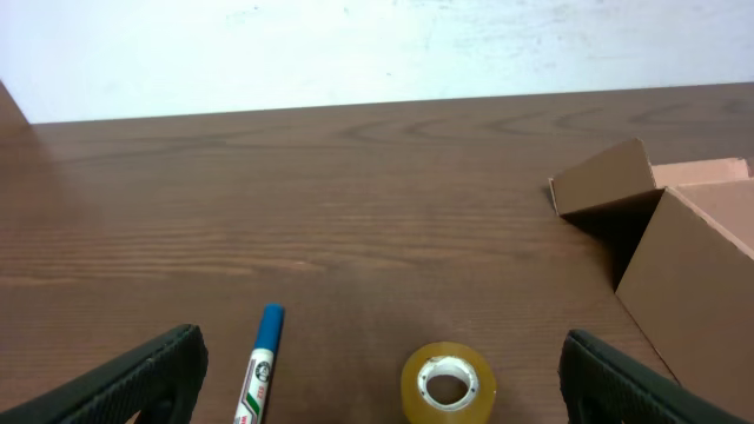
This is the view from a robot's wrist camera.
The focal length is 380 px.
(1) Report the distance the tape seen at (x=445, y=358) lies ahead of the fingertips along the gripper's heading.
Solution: Looks like 0.104 metres.
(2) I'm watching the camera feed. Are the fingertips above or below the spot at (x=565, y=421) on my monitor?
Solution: The fingertips appear above the spot at (x=565, y=421) in the shot.
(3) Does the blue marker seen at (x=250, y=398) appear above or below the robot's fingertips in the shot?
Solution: The blue marker seen at (x=250, y=398) appears below the robot's fingertips in the shot.
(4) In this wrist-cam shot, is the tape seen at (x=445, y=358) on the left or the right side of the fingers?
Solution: Pretty sure it's right.
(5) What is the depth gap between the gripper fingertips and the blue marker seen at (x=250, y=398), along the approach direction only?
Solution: Around 0.086 metres to go.
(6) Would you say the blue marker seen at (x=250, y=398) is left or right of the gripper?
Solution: Should be left.
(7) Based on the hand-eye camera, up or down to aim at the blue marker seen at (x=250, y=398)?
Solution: Move the hand down.
